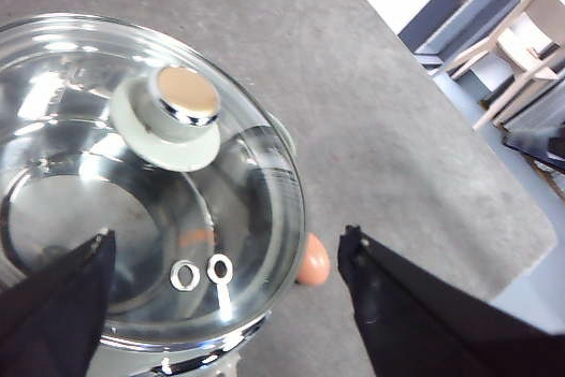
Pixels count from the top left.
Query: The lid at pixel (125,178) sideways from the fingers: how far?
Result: Left 8.8 centimetres
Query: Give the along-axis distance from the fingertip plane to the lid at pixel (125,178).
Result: Roughly 26.0 centimetres
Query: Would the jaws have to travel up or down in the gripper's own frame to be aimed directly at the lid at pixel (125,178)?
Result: Down
